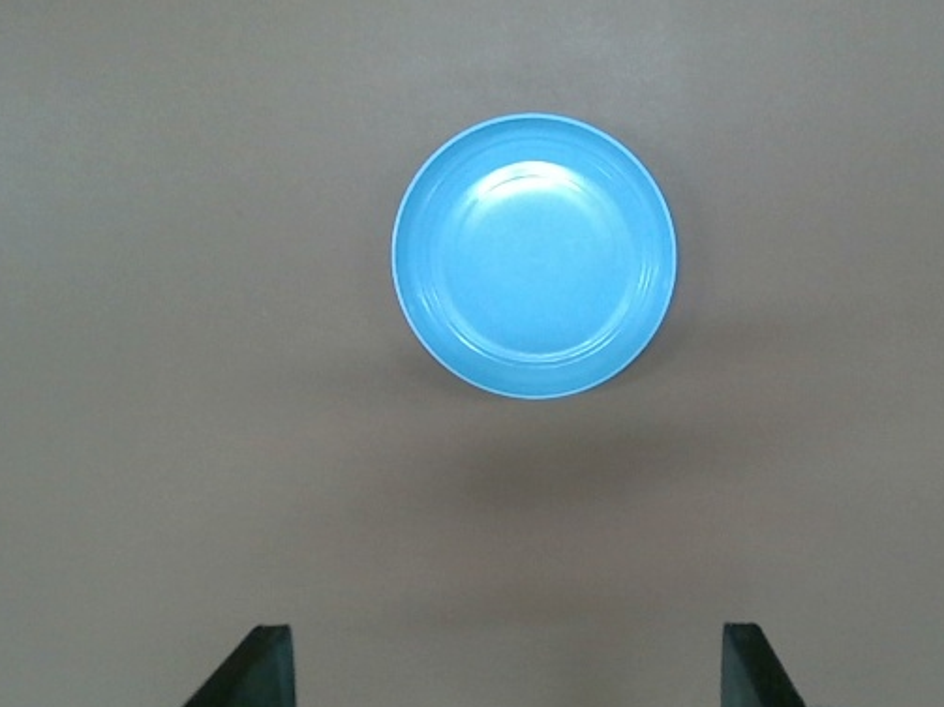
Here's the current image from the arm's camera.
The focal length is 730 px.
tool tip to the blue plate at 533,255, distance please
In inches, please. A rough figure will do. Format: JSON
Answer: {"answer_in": 15}
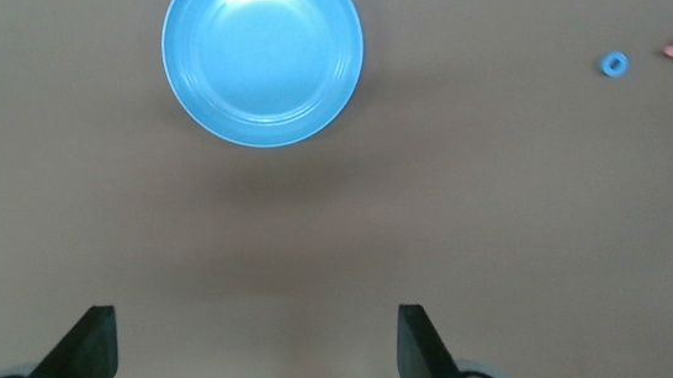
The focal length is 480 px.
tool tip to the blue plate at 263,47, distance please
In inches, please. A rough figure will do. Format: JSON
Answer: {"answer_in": 14}
